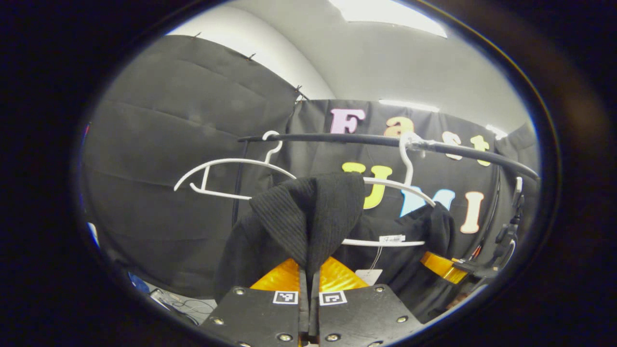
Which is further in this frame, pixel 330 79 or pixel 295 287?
pixel 330 79

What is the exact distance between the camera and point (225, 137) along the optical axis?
0.84 meters

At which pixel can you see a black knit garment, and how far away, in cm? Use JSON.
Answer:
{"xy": [308, 217], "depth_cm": 13.0}

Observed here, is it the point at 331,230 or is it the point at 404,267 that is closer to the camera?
the point at 331,230

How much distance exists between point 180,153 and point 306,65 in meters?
2.38

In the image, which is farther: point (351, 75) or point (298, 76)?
point (351, 75)

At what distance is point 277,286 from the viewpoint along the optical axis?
7.6 centimetres

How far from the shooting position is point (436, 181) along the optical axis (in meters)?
0.69

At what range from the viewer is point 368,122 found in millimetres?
1092

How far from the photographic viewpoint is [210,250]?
2.451 feet

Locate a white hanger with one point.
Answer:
[395, 185]

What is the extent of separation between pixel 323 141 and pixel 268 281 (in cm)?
28.4

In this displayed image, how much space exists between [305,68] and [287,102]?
1273mm

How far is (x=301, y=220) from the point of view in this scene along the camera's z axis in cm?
12.2

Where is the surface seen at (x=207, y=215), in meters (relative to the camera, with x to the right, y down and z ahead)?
(-0.613, 0.273, 0.756)

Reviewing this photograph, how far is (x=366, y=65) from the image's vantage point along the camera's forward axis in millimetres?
1761

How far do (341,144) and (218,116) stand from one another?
2.913 feet

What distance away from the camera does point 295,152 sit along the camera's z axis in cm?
117.9

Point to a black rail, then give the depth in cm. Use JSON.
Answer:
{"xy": [366, 140], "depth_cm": 24.8}

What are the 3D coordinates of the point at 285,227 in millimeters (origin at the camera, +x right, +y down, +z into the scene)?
(-18, 46, 115)
